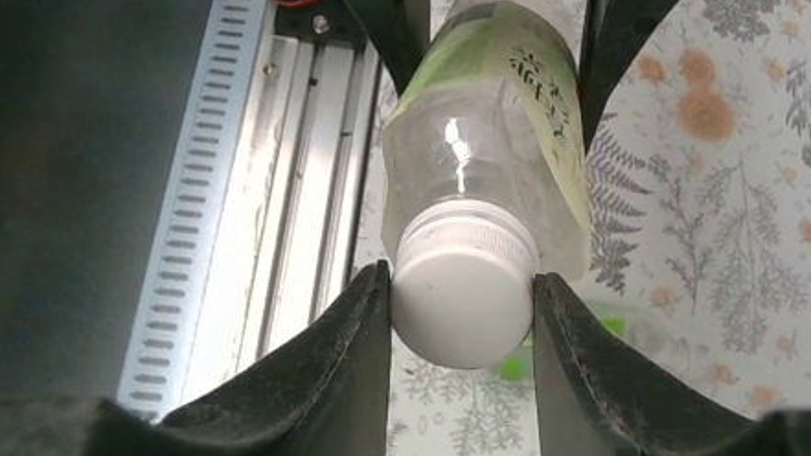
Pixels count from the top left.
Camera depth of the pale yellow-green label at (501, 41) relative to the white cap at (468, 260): farther.
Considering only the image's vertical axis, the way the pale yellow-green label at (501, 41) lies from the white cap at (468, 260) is up.
